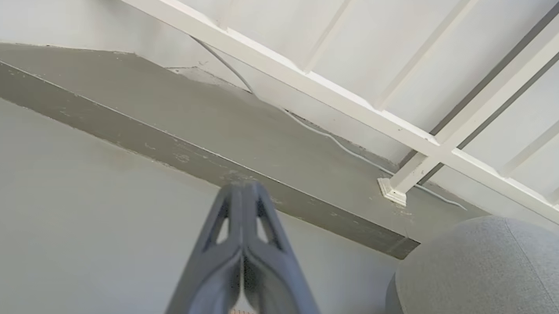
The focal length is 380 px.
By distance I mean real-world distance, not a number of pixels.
d(the point at (26,156), the point at (521,198))	113 cm
depth of the point at (246,126)	90 cm
Euclidean the point at (300,146)–the point at (246,126)	15 cm
